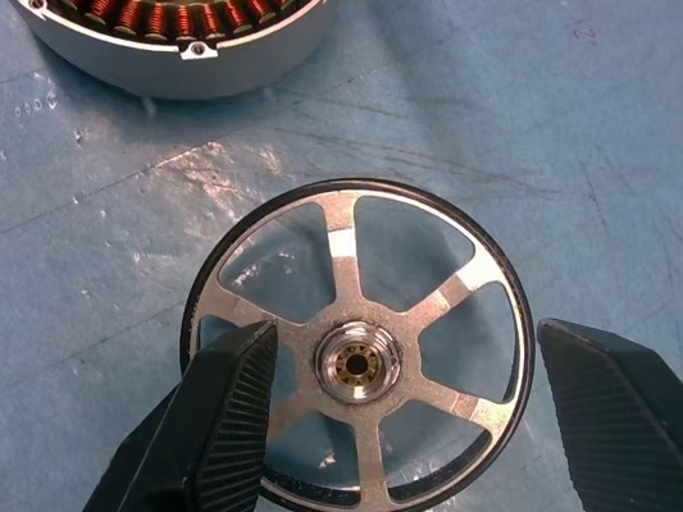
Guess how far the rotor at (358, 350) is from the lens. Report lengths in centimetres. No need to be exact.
11
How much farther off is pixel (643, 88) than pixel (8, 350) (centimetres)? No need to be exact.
5
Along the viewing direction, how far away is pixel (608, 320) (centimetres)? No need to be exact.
16
